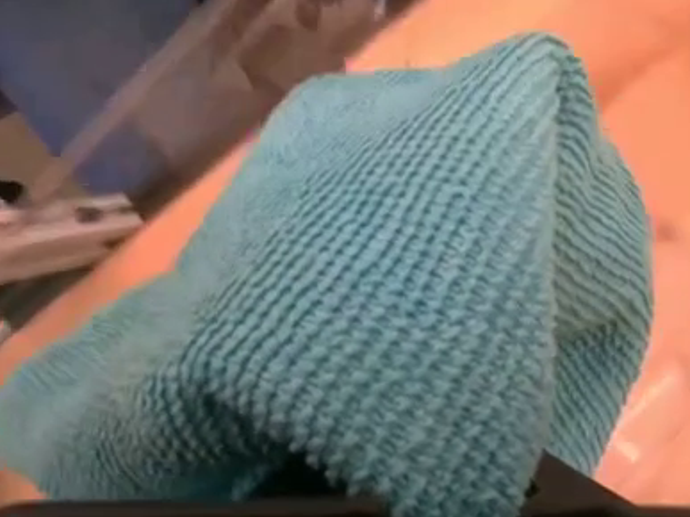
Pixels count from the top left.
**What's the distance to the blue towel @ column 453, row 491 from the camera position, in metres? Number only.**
0.058

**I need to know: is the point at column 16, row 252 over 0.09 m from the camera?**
yes

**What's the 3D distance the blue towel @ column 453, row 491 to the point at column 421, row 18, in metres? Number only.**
0.224

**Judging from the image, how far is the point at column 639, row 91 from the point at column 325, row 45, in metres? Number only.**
0.126

